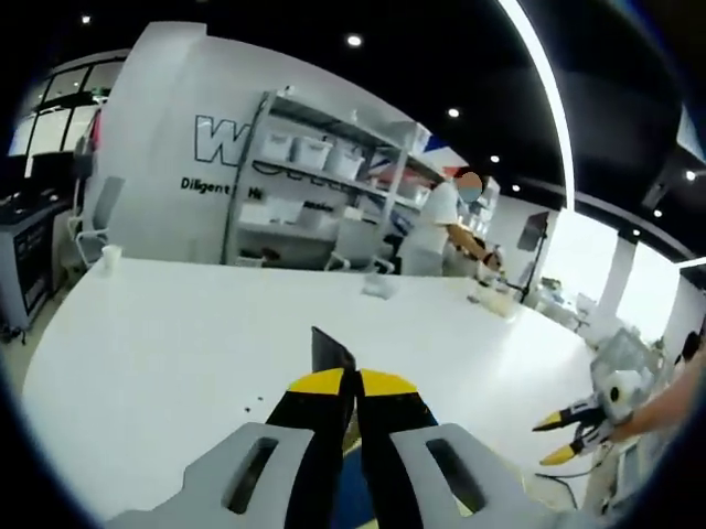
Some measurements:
Tell me which of the spot at (321, 206) and the spot at (162, 194) sits nearer to the lens.
A: the spot at (321, 206) B: the spot at (162, 194)
Answer: B
quick q: the spot at (295, 157) under 4 m from the cam?
A: Yes B: No
Answer: A
Which of the spot at (218, 86) and the spot at (246, 379) is at the front, depth-wise?
A: the spot at (246, 379) B: the spot at (218, 86)
Answer: A
Which is more close to camera, the spot at (173, 154) or the spot at (313, 66)?
A: the spot at (313, 66) B: the spot at (173, 154)
Answer: B
Determine the distance from the spot at (218, 86) to the spot at (246, 379).
A: 2.55 m B: 6.31 m C: 4.01 m D: 1.62 m
Answer: A
Next, the distance between the spot at (313, 66) and the spot at (173, 154).
A: 1.78 m B: 1.01 m
Answer: A
For the log: distance between the spot at (295, 157) and the spot at (321, 206)?
A: 0.93 m B: 1.49 m
Answer: A
